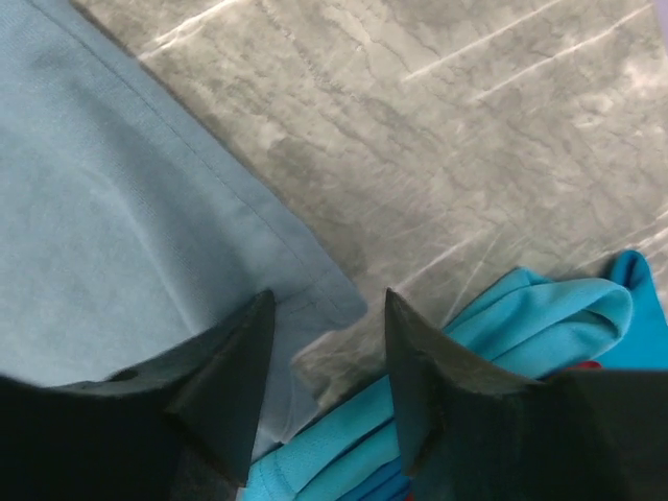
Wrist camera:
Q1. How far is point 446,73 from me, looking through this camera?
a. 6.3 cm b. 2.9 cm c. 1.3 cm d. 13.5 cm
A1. d.

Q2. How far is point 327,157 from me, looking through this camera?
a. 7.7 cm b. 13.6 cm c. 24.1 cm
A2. b.

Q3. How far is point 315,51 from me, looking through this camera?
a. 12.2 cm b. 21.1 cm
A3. a.

